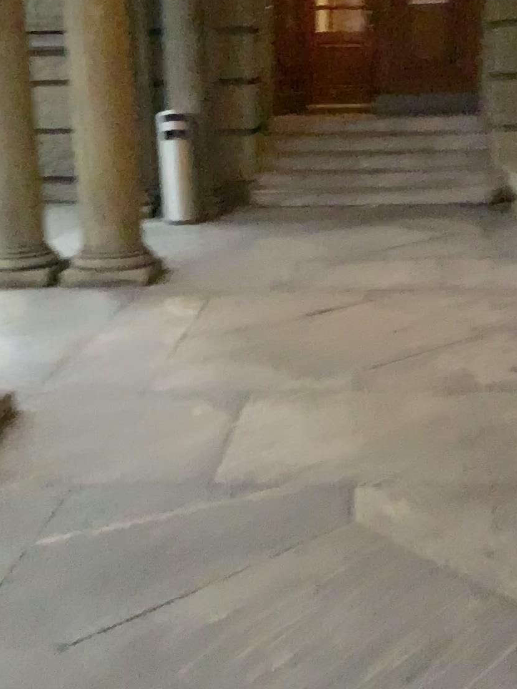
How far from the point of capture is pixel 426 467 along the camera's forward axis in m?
3.58

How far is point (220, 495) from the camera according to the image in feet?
11.3

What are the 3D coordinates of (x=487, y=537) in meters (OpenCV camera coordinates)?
(0.70, 0.59, 3.06)

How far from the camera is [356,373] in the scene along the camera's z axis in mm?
4576

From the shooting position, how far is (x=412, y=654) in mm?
2506

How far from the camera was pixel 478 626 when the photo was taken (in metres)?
2.61

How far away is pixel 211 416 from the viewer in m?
4.15

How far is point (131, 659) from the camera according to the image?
2.55 meters

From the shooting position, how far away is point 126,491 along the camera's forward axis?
138 inches

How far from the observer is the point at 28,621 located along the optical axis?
2.74m
